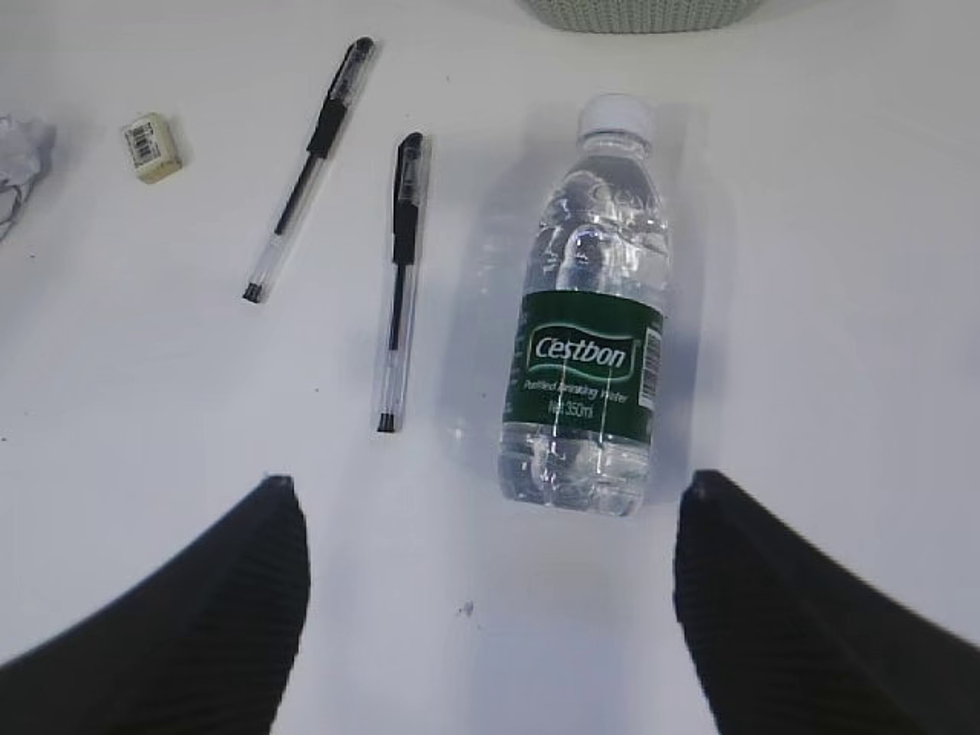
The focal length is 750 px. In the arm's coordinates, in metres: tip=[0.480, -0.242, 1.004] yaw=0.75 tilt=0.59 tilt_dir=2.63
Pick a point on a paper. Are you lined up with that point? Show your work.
Paper: at (20, 160)
Where the gripper would land: (563, 464)
Offset right in the image ≈ -0.311 m
Offset up in the image ≈ 0.168 m
Image right, in the arm's axes = (cos(yaw), sin(yaw)) = (cos(0.75), sin(0.75)) = (0.732, 0.682)
Image up, in the arm's axes = (-sin(yaw), cos(yaw)) = (-0.682, 0.732)
Move = offset right · image right + offset up · image up = -0.311 · (0.732, 0.682) + 0.168 · (-0.682, 0.732) = (-0.342, -0.089) m
Target = tip + move = (0.480, -0.242) + (-0.342, -0.089) = (0.138, -0.331) m
Distance to move = √((-0.342)² + (-0.089)²) = 0.353 m
Lined up (within 0.02 m)? 0.353 ≥ 0.02, so no
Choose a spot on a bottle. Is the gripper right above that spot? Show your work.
Bottle: at (591, 331)
Where the gripper would land: (563, 464)
Offset right in the image ≈ 0.012 m
Offset up in the image ≈ 0.051 m
Image right, in the arm's axes = (cos(yaw), sin(yaw)) = (cos(0.75), sin(0.75)) = (0.732, 0.682)
Image up, in the arm's axes = (-sin(yaw), cos(yaw)) = (-0.682, 0.732)
Move = offset right · image right + offset up · image up = 0.012 · (0.732, 0.682) + 0.051 · (-0.682, 0.732) = (-0.026, 0.046) m
Target = tip + move = (0.480, -0.242) + (-0.026, 0.046) = (0.454, -0.196) m
Distance to move = √((-0.026)² + 0.046²) = 0.053 m
Lined up (within 0.02 m)? 0.053 ≥ 0.02, so no
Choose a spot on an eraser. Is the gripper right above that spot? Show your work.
Eraser: at (153, 150)
Where the gripper would land: (563, 464)
Offset right in the image ≈ -0.217 m
Offset up in the image ≈ 0.161 m
Image right, in the arm's axes = (cos(yaw), sin(yaw)) = (cos(0.75), sin(0.75)) = (0.732, 0.682)
Image up, in the arm's axes = (-sin(yaw), cos(yaw)) = (-0.682, 0.732)
Move = offset right · image right + offset up · image up = -0.217 · (0.732, 0.682) + 0.161 · (-0.682, 0.732) = (-0.269, -0.030) m
Target = tip + move = (0.480, -0.242) + (-0.269, -0.030) = (0.211, -0.272) m
Distance to move = √((-0.269)² + (-0.030)²) = 0.271 m
Lined up (within 0.02 m)? 0.271 ≥ 0.02, so no
